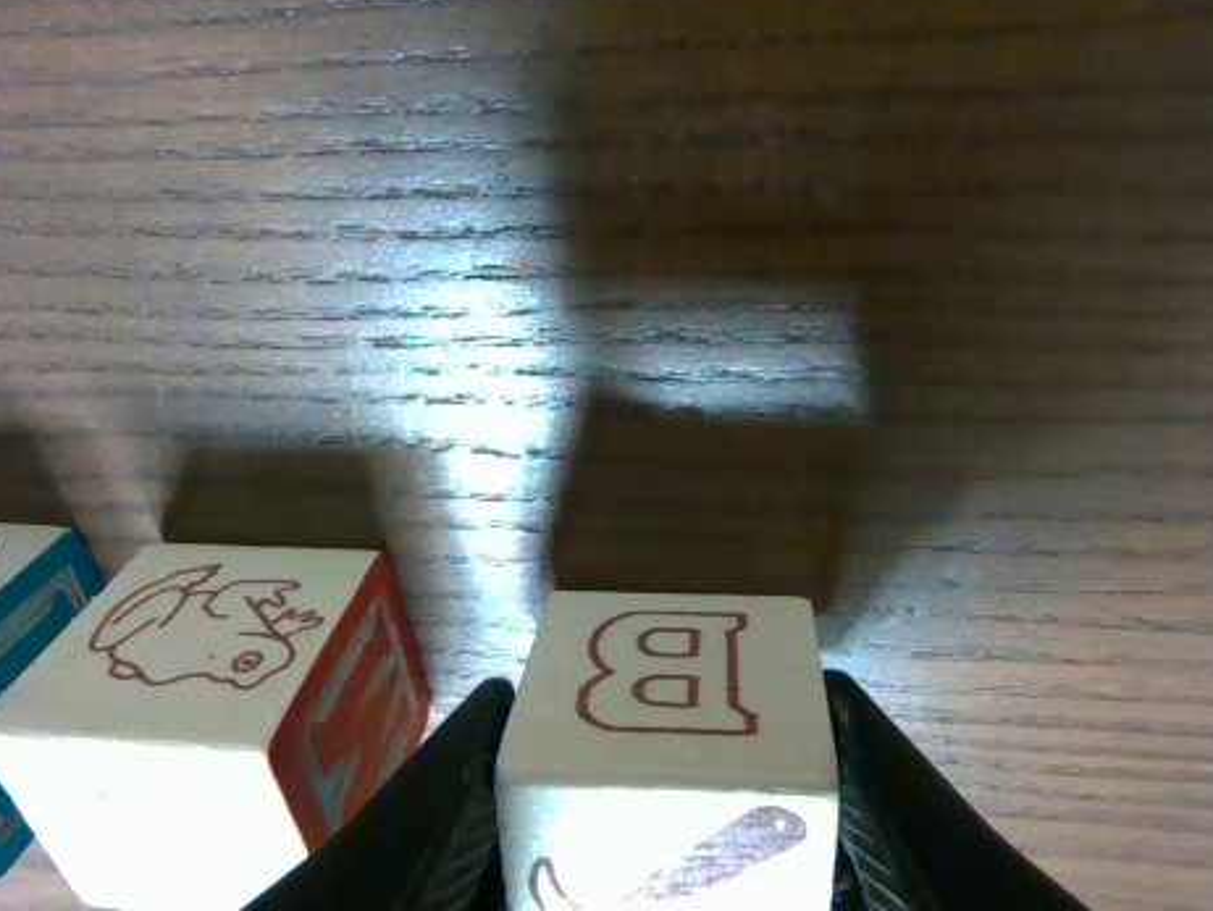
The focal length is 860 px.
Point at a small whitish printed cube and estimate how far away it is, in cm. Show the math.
Location: (668, 775)
Edge pixels: (500, 752), (833, 752)
Apparent size = 833 − 500 = 333 px
True size ≈ 2.9 cm
Distance from the camera = focal length × true size / apparent size = 860 × 2.9 / 333 = 7.5 cm
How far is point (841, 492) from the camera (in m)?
0.089
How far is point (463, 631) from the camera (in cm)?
10.6
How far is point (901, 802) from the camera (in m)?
0.066
